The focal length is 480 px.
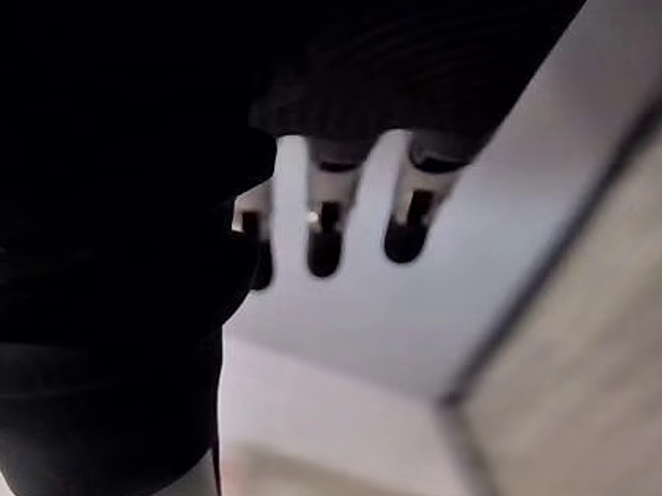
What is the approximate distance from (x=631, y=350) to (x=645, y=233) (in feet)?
0.708

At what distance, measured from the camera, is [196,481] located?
0.079m

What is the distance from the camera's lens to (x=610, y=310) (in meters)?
0.895

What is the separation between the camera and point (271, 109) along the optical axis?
67mm

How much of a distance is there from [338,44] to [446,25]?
0.013 meters

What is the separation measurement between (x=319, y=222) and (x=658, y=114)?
1.076m

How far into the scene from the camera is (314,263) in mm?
186

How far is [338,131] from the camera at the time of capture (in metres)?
0.079

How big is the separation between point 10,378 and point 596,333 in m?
1.002

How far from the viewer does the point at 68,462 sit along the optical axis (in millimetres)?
67

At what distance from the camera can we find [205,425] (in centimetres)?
8.3

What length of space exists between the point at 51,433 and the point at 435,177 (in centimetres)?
10.5

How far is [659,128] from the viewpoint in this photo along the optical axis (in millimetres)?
983

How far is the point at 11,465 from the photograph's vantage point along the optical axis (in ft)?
0.225

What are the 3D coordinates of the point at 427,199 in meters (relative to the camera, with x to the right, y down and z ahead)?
(0.028, -0.014, 0.147)

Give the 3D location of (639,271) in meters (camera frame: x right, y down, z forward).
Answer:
(0.532, 0.045, 0.881)

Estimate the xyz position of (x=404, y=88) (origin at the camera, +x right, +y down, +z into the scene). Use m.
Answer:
(0.010, -0.022, 0.071)
